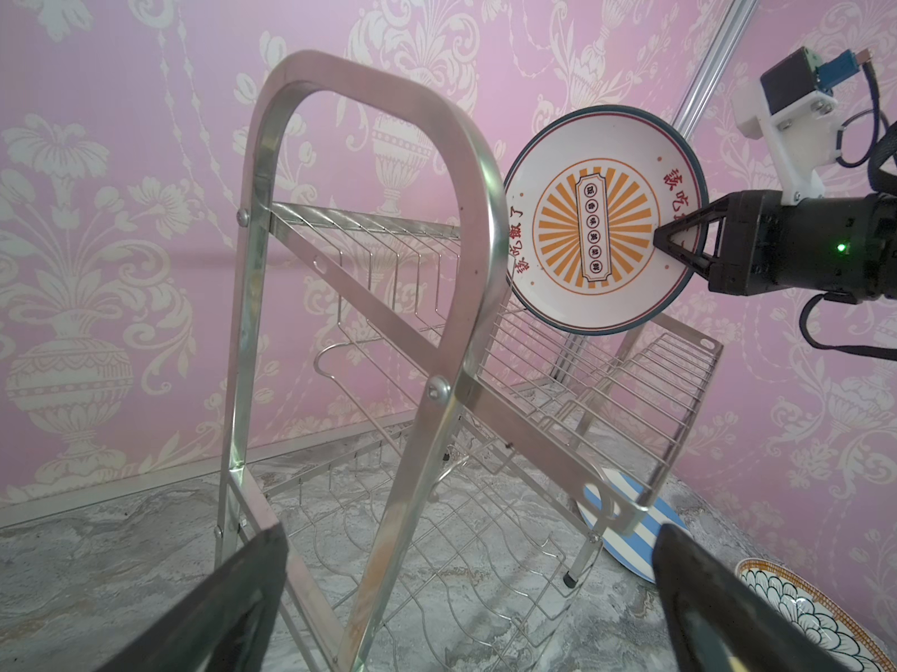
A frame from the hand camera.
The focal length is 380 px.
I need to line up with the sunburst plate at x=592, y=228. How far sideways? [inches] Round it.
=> right by 5
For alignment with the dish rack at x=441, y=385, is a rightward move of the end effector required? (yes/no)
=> No.
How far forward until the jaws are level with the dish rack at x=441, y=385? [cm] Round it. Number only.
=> 5
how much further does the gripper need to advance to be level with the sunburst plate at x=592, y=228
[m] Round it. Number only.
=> 0.32
